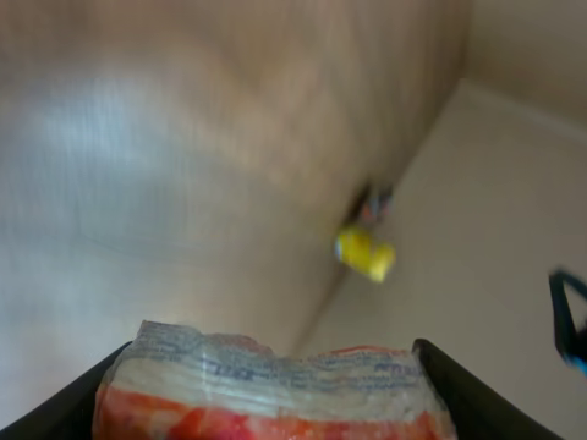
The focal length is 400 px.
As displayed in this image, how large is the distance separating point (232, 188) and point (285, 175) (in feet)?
0.253

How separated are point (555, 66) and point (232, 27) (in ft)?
2.256

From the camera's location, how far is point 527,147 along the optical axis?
79.4cm

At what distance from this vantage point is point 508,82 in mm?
781

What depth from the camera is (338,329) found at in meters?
0.714

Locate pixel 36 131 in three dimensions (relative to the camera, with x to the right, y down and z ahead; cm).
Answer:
(-10.5, -3.6, 15.6)

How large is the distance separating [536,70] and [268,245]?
2.034ft

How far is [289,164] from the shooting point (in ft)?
1.194

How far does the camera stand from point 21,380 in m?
0.217

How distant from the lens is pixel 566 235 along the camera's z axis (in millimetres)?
724

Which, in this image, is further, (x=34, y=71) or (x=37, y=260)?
(x=37, y=260)

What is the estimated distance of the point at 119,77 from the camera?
17.6 cm

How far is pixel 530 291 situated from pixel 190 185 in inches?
25.97

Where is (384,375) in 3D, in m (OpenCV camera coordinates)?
(0.017, 0.030, 0.076)

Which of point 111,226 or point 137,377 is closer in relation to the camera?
point 137,377

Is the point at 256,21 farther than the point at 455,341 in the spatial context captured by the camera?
No

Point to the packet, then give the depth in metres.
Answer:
(273,390), 0.070 metres

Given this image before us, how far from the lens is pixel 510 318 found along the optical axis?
2.223 ft
